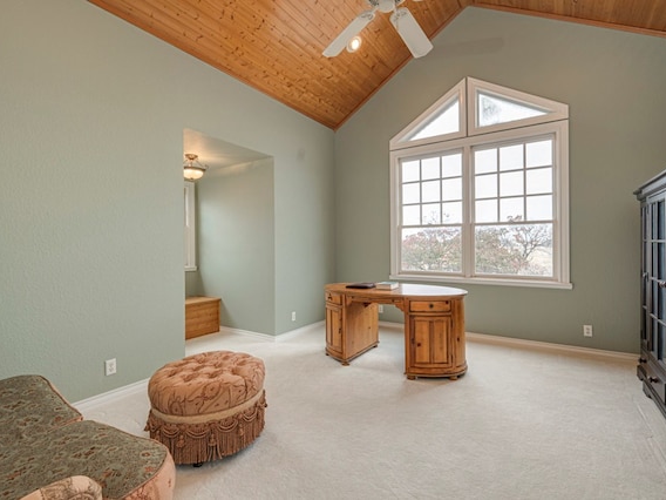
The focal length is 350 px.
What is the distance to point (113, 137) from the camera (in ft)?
9.50

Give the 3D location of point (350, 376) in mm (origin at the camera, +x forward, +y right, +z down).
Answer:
(3324, 164, 1211)

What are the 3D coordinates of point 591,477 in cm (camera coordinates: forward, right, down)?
(184, 138, 121)

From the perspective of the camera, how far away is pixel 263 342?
179 inches

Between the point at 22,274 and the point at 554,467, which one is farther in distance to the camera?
the point at 22,274

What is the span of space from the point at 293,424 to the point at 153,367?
1579mm

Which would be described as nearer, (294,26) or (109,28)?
(109,28)

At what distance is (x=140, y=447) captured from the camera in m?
1.39

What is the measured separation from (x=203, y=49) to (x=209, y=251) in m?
2.70

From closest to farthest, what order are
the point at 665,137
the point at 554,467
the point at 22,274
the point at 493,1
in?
1. the point at 554,467
2. the point at 22,274
3. the point at 665,137
4. the point at 493,1

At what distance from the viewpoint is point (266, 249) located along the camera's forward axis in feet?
15.0

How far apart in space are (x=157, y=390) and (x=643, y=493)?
260cm

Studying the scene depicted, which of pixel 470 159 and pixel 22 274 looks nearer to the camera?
pixel 22 274

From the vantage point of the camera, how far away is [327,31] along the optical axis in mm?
3838

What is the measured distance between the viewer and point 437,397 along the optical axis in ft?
9.29

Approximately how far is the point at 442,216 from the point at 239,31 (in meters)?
3.23

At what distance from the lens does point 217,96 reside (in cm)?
376

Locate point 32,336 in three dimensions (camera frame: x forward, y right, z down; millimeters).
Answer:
(2455, -2133, 611)

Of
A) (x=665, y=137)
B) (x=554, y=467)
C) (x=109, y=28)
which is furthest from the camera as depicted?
(x=665, y=137)

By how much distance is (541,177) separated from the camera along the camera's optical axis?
13.3 ft

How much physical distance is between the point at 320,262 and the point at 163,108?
2912 mm

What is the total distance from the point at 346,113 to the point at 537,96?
2.55 m

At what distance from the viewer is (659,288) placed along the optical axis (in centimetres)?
260
